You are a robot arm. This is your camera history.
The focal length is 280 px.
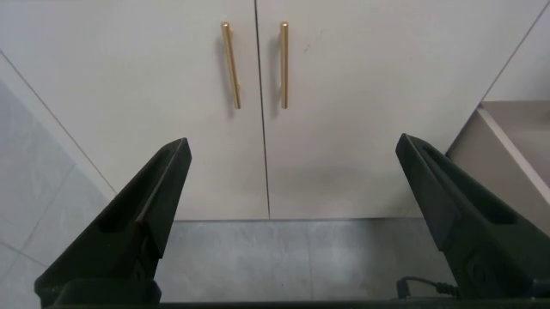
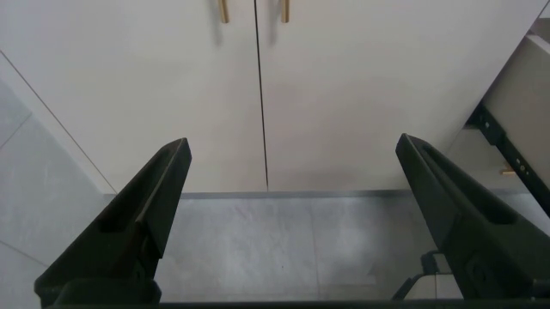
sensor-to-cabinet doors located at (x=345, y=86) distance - 18.2 inches
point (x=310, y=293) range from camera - 25.4 inches
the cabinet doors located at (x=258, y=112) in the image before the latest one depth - 19.6 inches
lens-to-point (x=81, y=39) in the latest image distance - 15.6 inches
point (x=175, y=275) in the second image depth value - 26.5 inches
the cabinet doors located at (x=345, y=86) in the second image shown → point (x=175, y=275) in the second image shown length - 22.7 inches
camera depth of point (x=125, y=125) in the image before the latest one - 20.4 inches
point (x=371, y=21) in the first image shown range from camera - 14.9 inches
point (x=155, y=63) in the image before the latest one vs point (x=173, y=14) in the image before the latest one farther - point (x=155, y=63) in the image before the latest one
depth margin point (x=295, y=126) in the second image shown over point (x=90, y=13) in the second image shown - 6.2 inches
